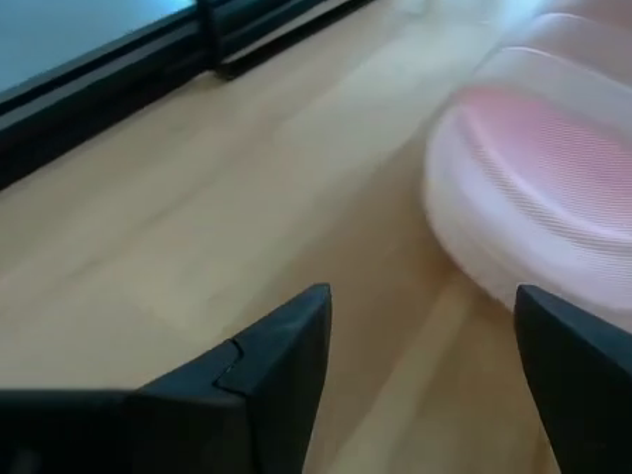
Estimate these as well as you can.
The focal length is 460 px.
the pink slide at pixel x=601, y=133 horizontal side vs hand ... Right.
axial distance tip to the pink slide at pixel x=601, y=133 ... 43 millimetres.
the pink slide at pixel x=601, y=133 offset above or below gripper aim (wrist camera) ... Up: 34 millimetres.
